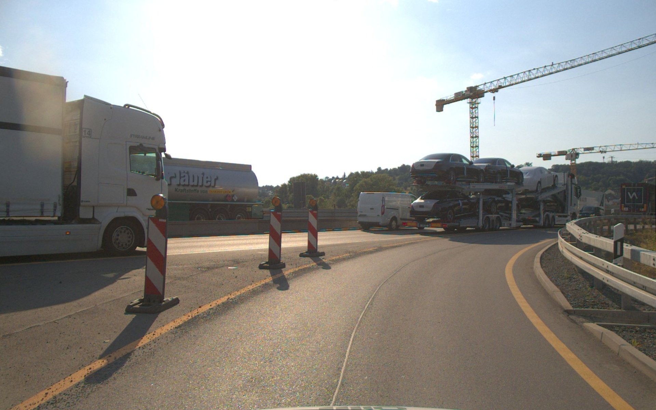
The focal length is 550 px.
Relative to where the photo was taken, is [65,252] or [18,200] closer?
[18,200]

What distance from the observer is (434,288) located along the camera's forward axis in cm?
969

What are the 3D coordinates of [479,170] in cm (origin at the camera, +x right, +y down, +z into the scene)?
(783, -159, 2959)

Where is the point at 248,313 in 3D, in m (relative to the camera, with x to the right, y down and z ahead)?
(-1.13, 1.42, 7.35)

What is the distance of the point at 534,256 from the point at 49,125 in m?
12.8

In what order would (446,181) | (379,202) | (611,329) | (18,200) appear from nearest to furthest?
1. (611,329)
2. (18,200)
3. (446,181)
4. (379,202)

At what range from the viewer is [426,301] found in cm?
855

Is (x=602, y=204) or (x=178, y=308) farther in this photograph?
(x=602, y=204)

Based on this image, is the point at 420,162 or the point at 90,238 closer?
the point at 90,238

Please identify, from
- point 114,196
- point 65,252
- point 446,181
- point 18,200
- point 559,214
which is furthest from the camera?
point 559,214

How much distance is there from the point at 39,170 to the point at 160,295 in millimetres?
6581

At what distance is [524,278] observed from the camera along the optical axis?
11080 millimetres

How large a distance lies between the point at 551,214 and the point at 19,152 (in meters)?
32.5

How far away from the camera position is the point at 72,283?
946 centimetres

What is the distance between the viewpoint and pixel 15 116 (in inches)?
471

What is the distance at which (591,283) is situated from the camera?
10372mm

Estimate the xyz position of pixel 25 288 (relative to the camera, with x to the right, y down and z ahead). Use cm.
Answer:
(-491, 133, 879)

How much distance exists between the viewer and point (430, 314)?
7.53m

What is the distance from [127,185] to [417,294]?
8418 mm

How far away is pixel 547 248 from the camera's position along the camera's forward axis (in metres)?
16.8

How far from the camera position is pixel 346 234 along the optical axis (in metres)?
24.8

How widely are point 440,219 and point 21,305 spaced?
20904 millimetres

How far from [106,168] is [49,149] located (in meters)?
1.42
